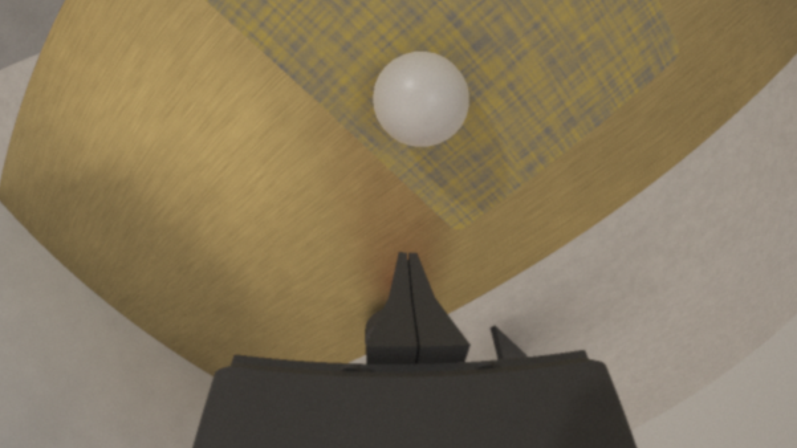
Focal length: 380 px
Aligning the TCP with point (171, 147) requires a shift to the left.
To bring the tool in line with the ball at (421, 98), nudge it right.
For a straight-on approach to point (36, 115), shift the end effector 38.6 cm left and 0.8 cm up.
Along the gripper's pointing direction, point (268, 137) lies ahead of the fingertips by 18.3 cm.
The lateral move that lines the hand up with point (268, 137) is 10.6 cm left.
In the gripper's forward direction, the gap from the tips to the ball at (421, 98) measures 11.8 cm.
